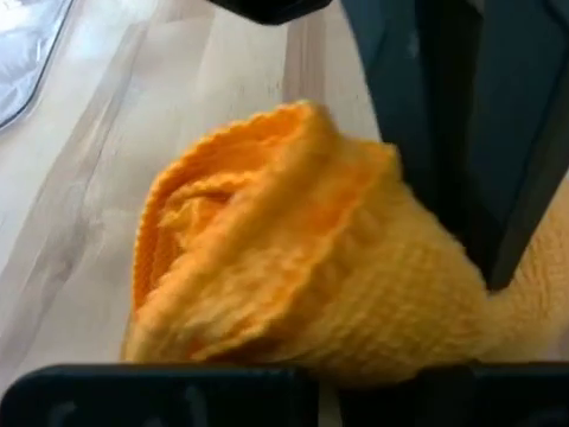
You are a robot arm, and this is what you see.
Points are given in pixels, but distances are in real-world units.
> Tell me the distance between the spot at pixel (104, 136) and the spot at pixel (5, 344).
Around 10.1 centimetres.
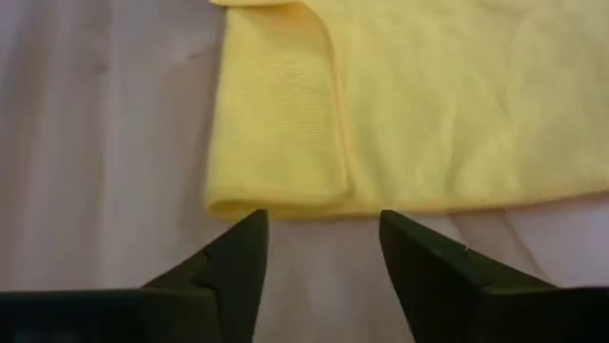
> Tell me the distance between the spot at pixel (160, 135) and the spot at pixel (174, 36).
Around 8.7 centimetres.
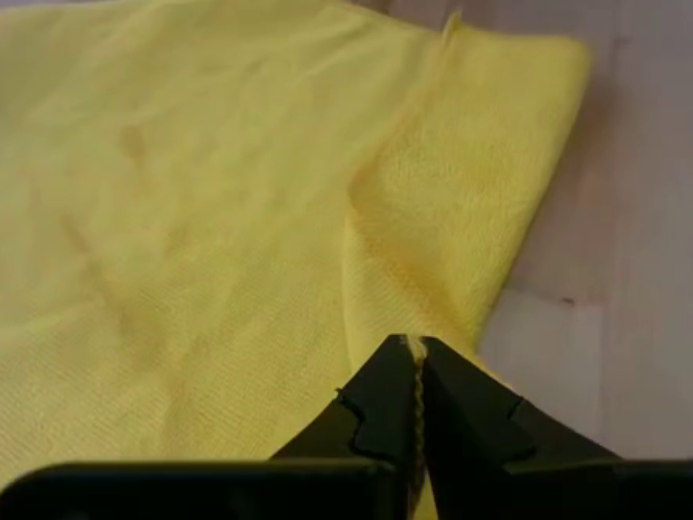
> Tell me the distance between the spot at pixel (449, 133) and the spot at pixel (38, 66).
Around 23.9 centimetres.
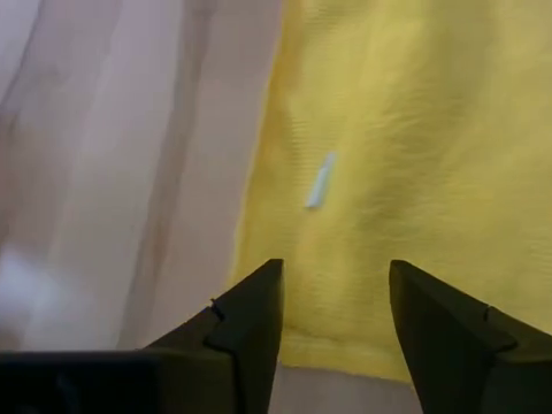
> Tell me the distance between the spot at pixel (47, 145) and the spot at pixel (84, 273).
Around 7.0 centimetres.
